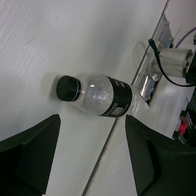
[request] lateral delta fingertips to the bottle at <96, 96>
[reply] 5 millimetres right.
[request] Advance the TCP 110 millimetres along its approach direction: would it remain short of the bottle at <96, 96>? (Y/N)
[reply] N.
